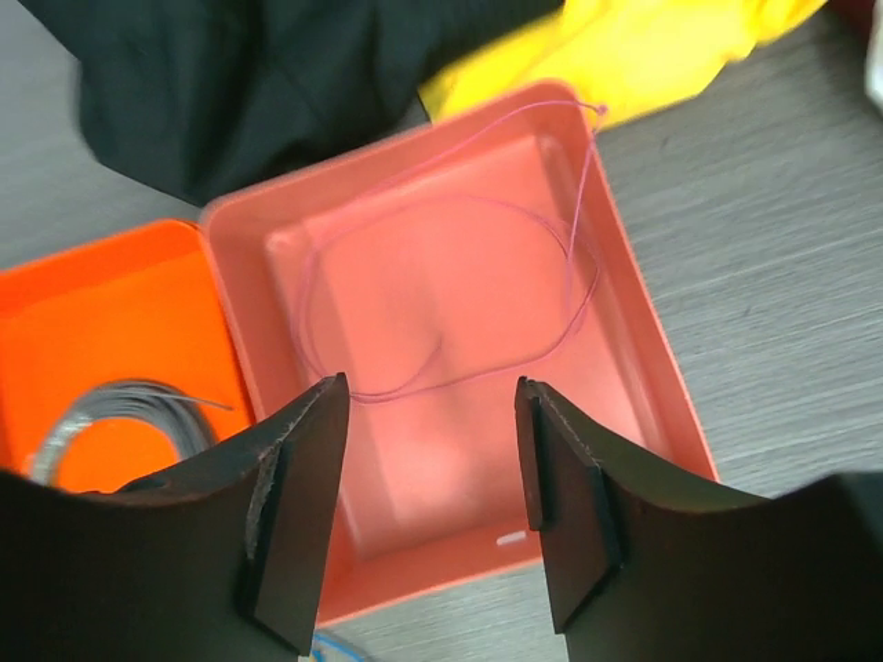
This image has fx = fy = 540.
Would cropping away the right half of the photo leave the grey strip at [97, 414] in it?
yes
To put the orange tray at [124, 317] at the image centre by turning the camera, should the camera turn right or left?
left
